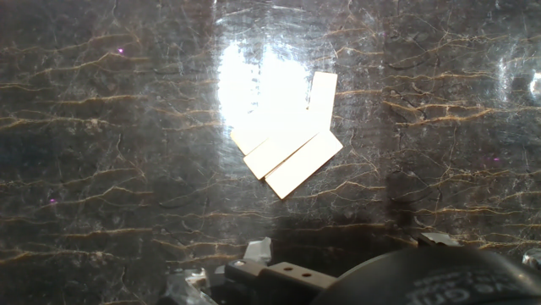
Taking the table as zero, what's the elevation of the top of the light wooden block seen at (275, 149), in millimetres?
72mm
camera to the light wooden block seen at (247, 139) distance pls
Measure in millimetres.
352mm
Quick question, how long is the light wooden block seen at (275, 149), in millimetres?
59mm
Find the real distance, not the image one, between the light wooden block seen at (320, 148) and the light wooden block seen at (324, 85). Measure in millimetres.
78mm
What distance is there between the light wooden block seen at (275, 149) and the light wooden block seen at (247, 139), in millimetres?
28mm
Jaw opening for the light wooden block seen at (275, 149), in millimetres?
24mm
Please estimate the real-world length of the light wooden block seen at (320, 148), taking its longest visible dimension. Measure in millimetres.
74mm
